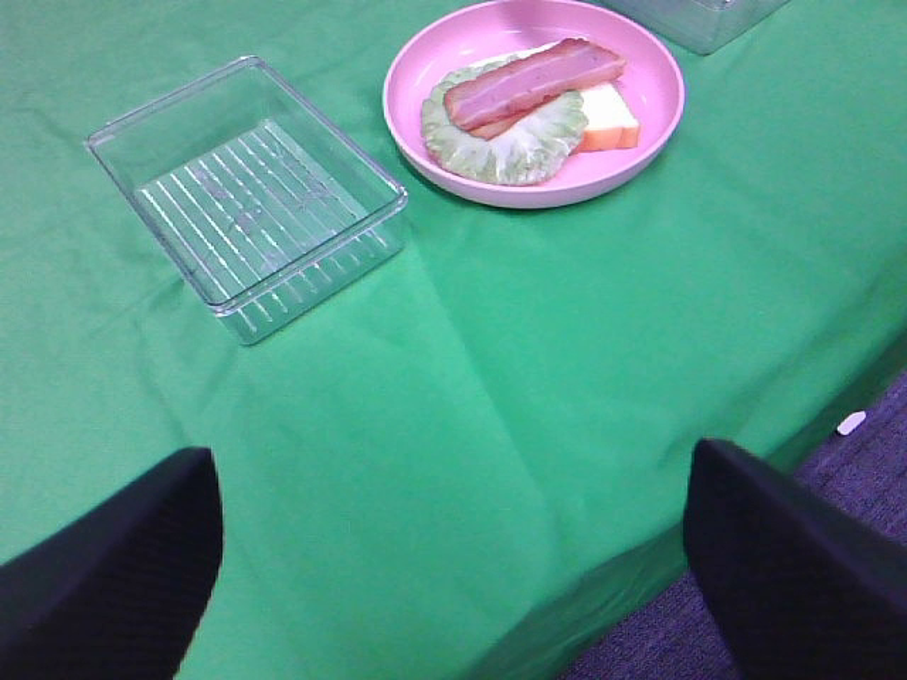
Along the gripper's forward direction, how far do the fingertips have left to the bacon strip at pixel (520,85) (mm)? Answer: Something like 410 mm.
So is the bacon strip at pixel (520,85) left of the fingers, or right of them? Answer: Pretty sure it's right.
